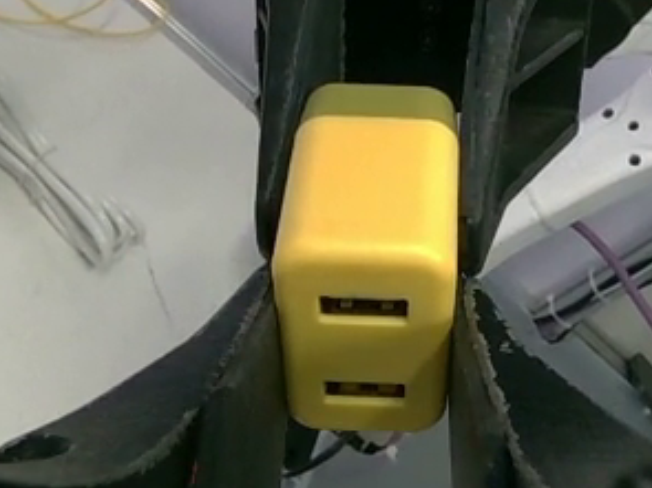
### Could you tell me whether the yellow charger would fit into a gap 12 mm wide?
no

